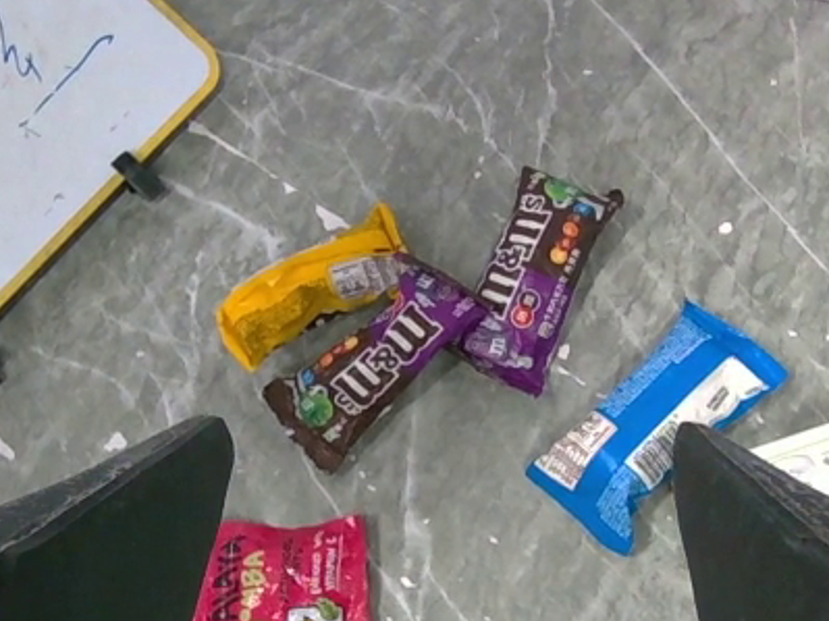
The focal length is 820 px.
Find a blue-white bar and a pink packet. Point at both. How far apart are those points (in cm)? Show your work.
Blue-white bar: at (655, 420), depth ≈ 38.7 cm
Pink packet: at (275, 607), depth ≈ 40.4 cm
Gap in the image plane ≈ 20.8 cm
Depth gap = 40.4 − 38.7 = 1.7 cm
Straight-line distance = √(gap in the image plane² + depth gap²) = √(20.8² + 1.7²) = 20.9 cm
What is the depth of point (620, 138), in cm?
47.3
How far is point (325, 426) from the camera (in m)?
0.431
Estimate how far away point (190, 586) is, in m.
0.133
